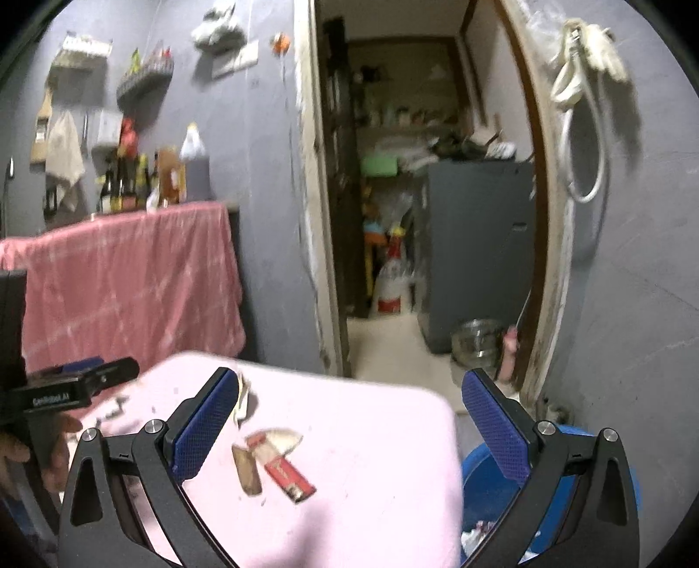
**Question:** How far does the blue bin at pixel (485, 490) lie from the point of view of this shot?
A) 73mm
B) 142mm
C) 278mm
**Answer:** C)

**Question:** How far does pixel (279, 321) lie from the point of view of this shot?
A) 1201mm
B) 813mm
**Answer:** B)

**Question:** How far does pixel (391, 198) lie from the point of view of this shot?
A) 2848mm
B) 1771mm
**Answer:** B)

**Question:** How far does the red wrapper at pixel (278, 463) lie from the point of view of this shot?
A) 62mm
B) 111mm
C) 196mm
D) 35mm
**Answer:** C)

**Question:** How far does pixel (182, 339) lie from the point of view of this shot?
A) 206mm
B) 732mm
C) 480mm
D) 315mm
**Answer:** C)

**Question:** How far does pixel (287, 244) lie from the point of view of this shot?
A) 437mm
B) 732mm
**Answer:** B)

